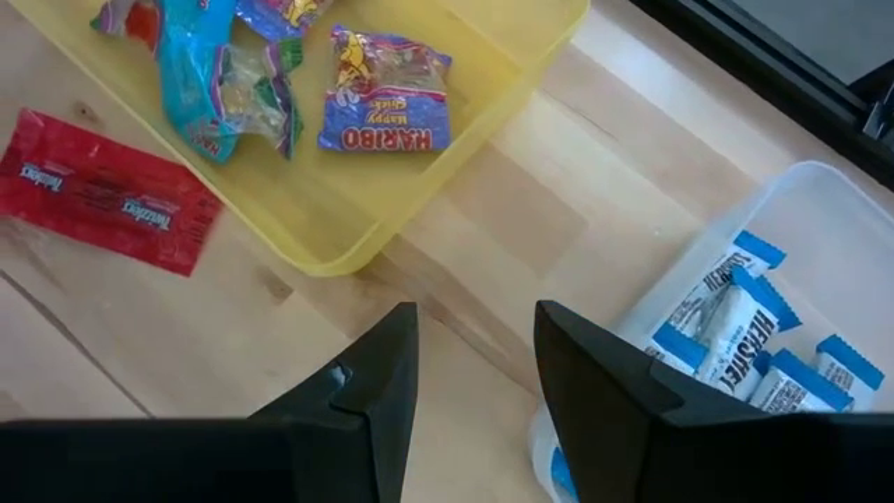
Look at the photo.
three-part end effector move to the red candy packet at pixel 88,187 (cm): left by 19.2, up by 0.4 and forward by 12.9
remaining stroke from the fingertips to the purple packet at pixel 386,113 (cm): 15.5
tool-frame planar end effector move to the purple packet at pixel 386,113 (cm): left by 4.2 and up by 3.8
